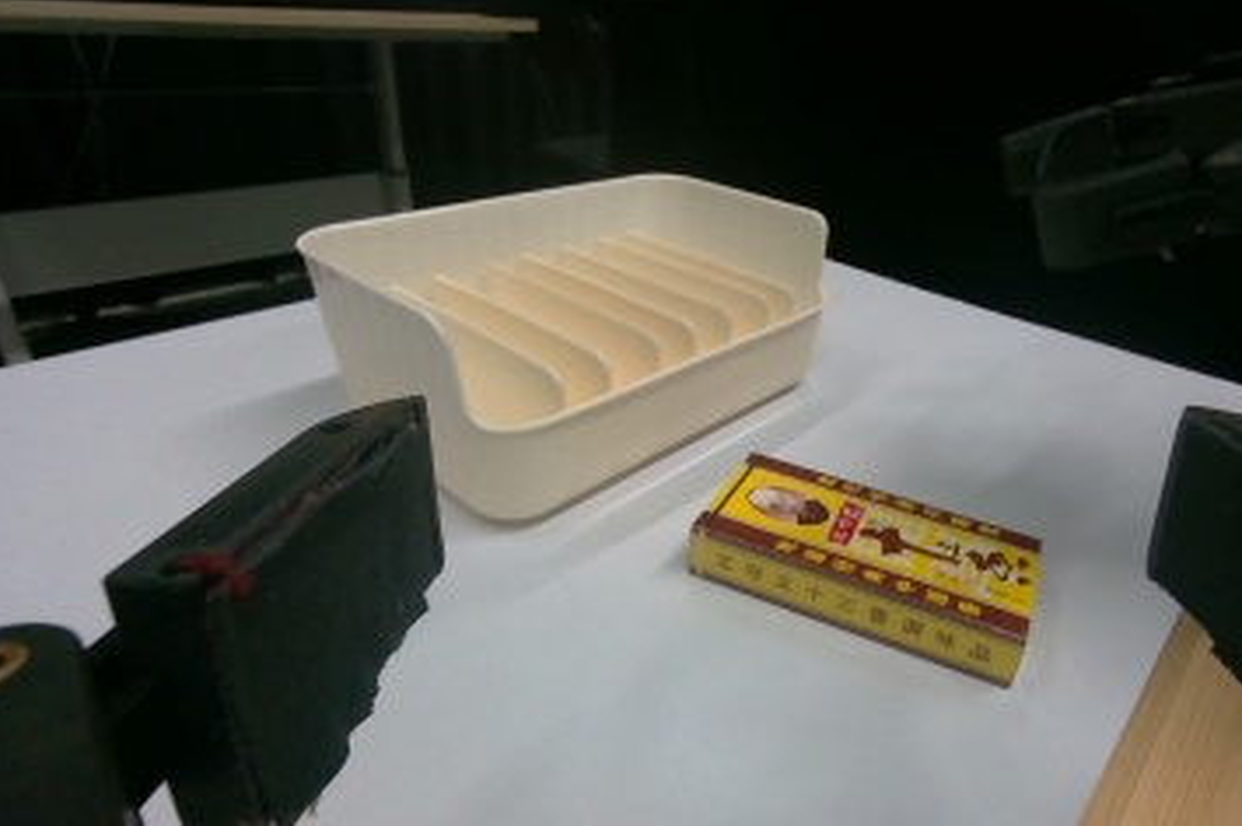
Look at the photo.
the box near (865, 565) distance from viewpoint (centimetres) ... 26.6
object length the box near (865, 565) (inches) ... 4.7
